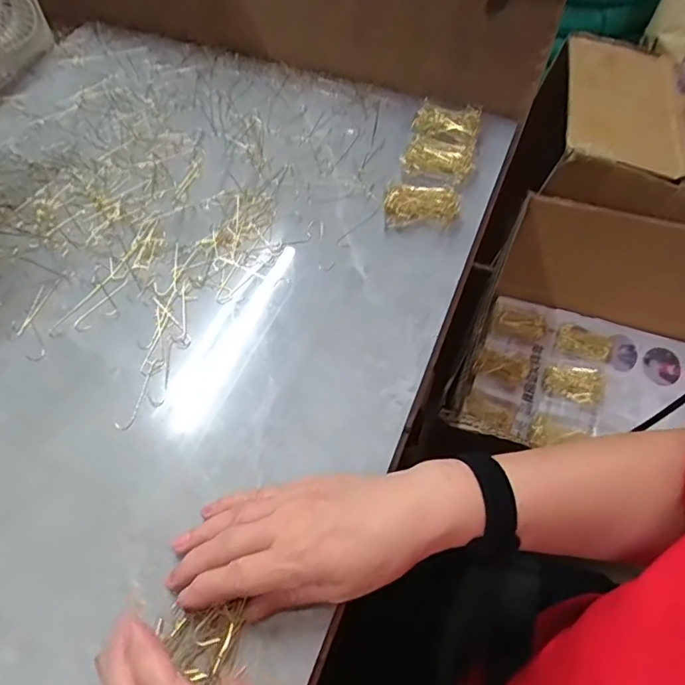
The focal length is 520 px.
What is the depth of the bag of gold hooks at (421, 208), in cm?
50.6
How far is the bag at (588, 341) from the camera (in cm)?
71.3
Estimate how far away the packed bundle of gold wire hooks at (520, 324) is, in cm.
73.9
